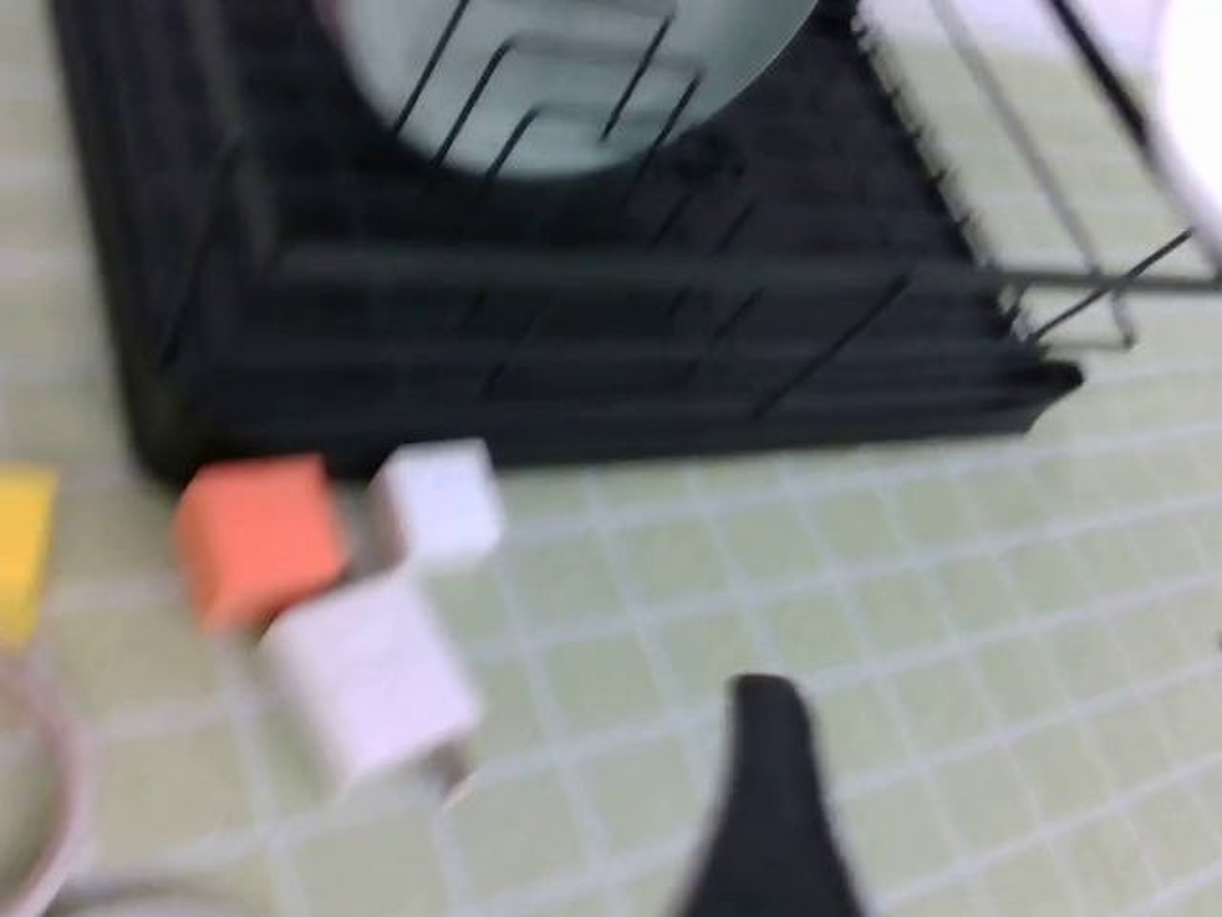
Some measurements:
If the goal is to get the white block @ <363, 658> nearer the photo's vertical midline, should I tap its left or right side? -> left
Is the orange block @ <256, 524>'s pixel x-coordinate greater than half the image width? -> no
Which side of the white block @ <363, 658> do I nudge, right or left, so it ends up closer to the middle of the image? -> left
